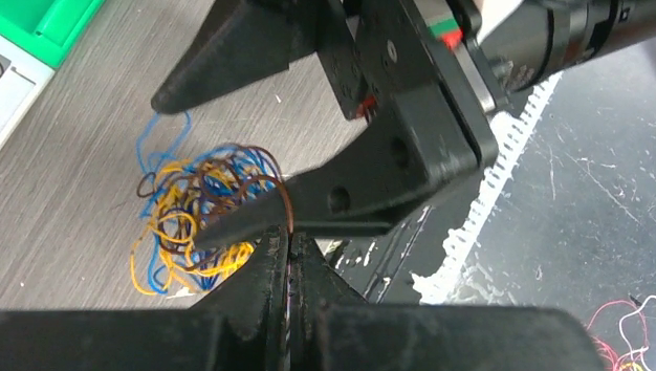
Measured from the camera, pixel (515, 62) is 14.5 centimeters away.
The vector from pixel (97, 241) to pixel (515, 62) has a length of 34.2 centimeters.
The estimated depth of pixel (261, 313) from the camera is 7.5 centimeters.
The distance between the lens and pixel (233, 219) is 16.4 centimeters.
Pixel (97, 241) is at a depth of 36.3 centimeters.
The segment joining pixel (62, 118) and pixel (28, 288) has a length of 14.0 centimeters.
Looking through the camera, pixel (28, 288) is about 34.7 centimeters away.
Along the camera's viewing axis, pixel (72, 46) is 34.1 centimeters out.
